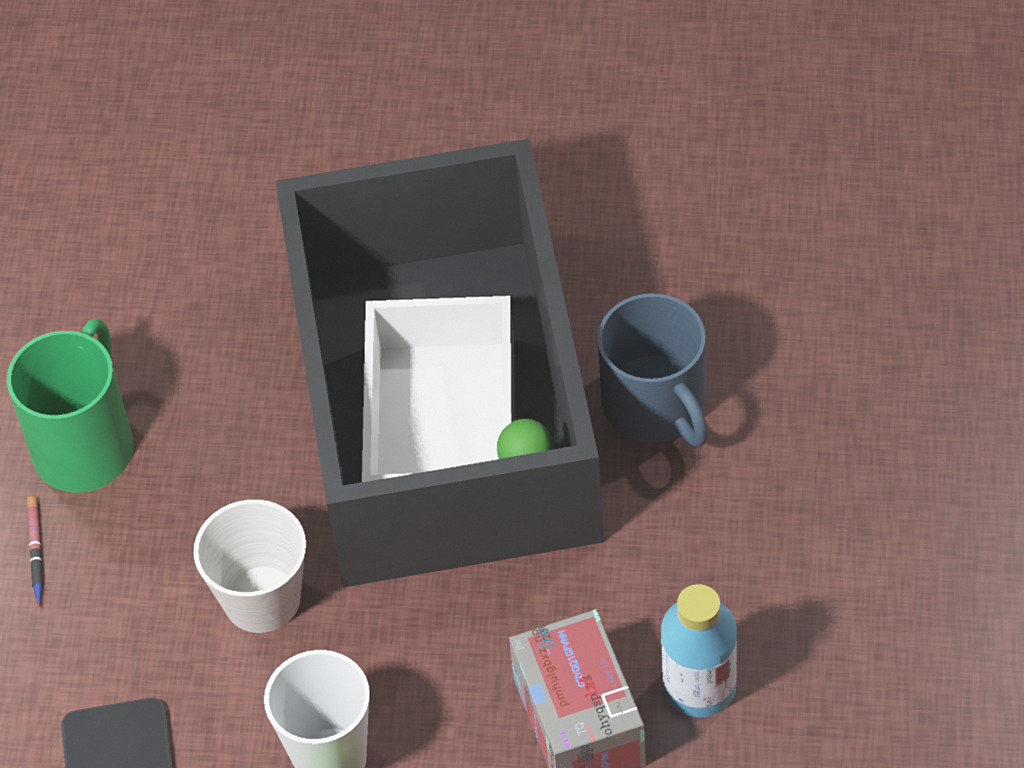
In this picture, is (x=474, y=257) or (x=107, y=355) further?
(x=474, y=257)

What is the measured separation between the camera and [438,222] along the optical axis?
2559 millimetres

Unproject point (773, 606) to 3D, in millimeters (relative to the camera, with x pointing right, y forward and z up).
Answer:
(195, 2406, -166)

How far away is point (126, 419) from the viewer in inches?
97.95

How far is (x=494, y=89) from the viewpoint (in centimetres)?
269.5

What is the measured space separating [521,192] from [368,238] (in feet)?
0.447

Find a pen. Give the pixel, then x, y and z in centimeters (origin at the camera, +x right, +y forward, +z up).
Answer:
[35, 546], at (-36.3, 246.1, -12.4)

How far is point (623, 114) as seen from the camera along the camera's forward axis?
2.673 m

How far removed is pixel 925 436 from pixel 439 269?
1.356ft

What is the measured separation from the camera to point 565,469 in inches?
92.56

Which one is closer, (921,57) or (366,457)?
(366,457)

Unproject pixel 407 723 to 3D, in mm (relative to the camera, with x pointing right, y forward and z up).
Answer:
(-77, 2368, -249)

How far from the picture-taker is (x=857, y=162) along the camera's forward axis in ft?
8.633

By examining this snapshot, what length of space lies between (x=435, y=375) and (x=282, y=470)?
0.468 ft

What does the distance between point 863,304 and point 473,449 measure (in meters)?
0.334

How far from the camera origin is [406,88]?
8.862 feet

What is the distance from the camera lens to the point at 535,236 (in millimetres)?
2459
